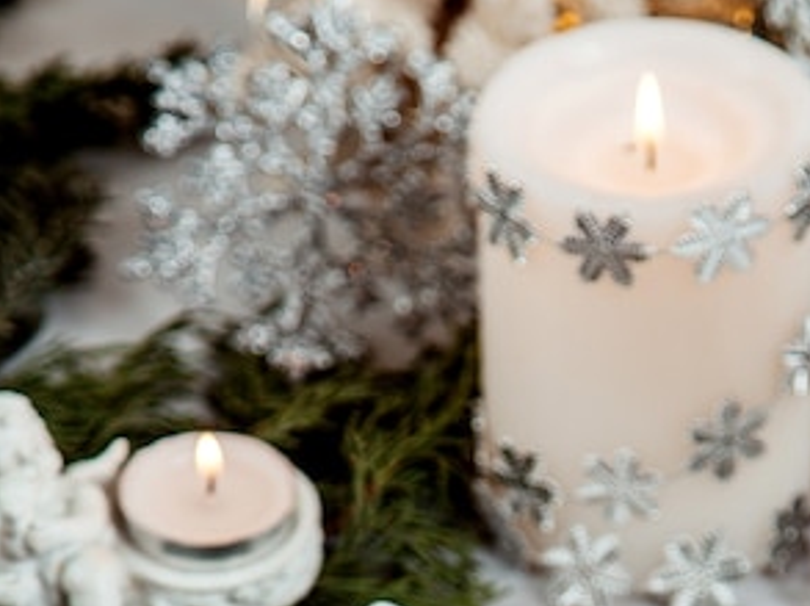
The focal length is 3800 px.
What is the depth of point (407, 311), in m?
0.933
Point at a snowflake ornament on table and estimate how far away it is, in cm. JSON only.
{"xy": [316, 189], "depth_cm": 91.6}
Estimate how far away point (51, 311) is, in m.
0.975
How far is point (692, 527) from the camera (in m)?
0.886
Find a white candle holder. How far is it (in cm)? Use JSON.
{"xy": [653, 314], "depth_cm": 84.3}
